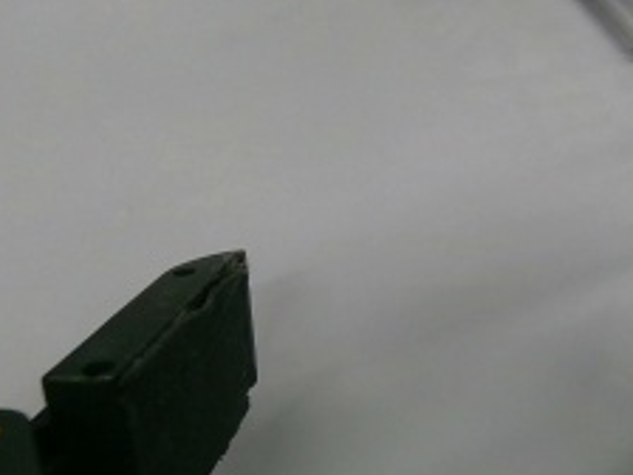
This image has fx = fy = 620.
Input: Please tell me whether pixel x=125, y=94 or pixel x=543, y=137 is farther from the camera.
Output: Measured from the camera, the farther of pixel x=125, y=94 and pixel x=543, y=137 is pixel x=125, y=94.
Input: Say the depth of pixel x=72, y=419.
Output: Seen from the camera, pixel x=72, y=419 lies at a depth of 6.8 centimeters.
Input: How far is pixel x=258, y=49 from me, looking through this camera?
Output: Pixel x=258, y=49 is at a depth of 16.6 centimeters.
